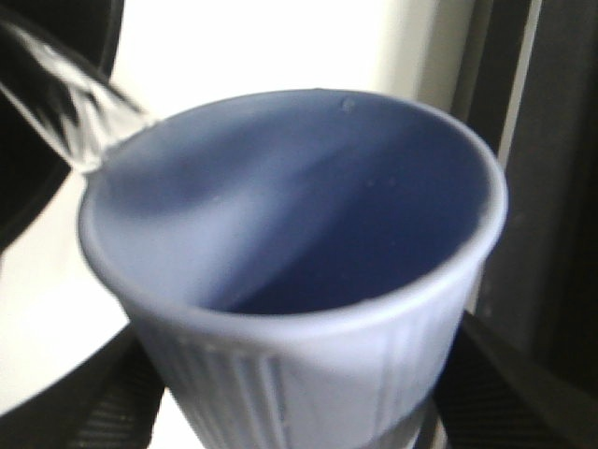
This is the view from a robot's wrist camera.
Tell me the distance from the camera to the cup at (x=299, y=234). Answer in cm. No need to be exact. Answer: about 15 cm
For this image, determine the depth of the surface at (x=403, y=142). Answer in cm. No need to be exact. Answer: about 12 cm
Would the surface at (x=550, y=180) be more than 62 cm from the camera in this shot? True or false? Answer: false
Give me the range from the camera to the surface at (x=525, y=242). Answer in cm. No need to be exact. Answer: about 30 cm
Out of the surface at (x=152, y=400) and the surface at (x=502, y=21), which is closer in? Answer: the surface at (x=152, y=400)
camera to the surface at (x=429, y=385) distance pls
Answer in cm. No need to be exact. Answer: about 9 cm
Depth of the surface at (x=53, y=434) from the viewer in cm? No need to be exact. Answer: about 6 cm
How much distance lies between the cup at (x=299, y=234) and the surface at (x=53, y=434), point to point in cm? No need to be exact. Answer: about 10 cm
